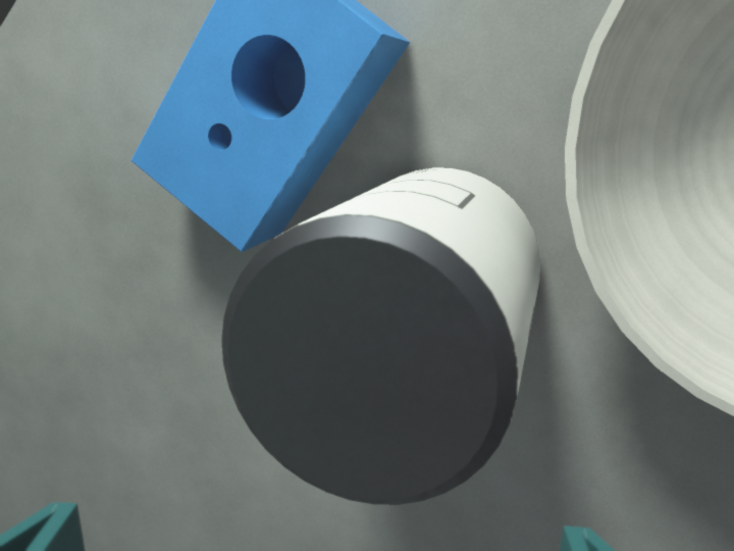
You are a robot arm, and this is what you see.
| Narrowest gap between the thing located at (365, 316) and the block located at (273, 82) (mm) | 22 |
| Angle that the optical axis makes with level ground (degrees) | 67 |
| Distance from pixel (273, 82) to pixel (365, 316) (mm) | 140 |
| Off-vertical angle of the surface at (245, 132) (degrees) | 90 |
